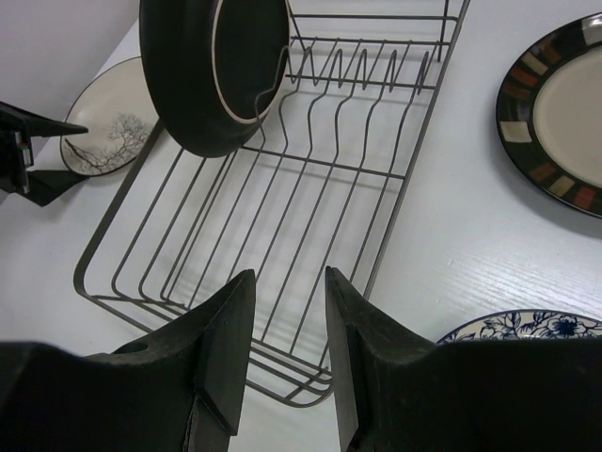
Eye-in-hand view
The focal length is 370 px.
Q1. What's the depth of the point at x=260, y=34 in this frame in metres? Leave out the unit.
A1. 0.348

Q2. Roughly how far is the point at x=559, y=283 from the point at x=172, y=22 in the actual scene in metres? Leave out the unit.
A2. 0.362

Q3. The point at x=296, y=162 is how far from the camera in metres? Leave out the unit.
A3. 0.426

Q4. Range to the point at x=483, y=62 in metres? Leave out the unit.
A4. 0.400

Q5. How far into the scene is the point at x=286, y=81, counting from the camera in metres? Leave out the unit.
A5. 0.482

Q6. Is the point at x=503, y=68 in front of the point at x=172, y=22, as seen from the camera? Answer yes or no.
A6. no

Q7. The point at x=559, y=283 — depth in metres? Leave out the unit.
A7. 0.299

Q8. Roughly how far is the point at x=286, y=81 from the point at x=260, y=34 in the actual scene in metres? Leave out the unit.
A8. 0.135

